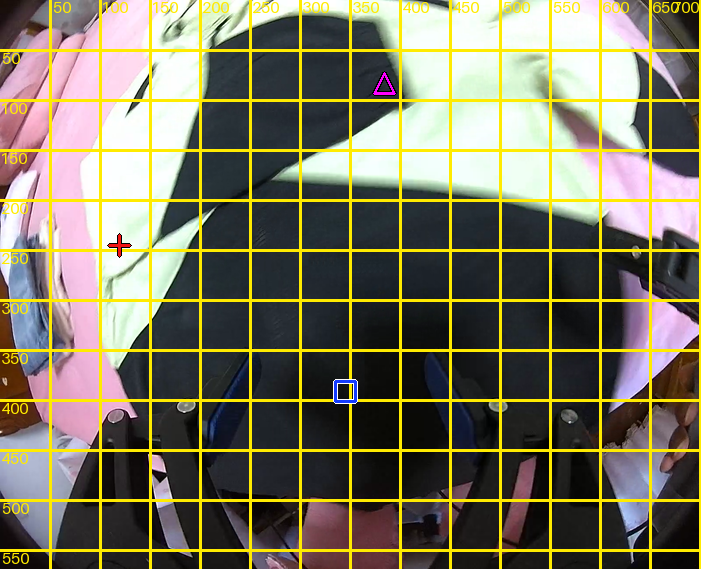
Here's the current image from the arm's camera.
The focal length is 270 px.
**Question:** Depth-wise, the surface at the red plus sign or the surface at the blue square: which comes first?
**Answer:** The surface at the blue square.

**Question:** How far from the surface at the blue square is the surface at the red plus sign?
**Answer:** Approximately 31.2 centimetres.

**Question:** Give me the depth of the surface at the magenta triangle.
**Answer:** Approximately 17.9 centimetres.

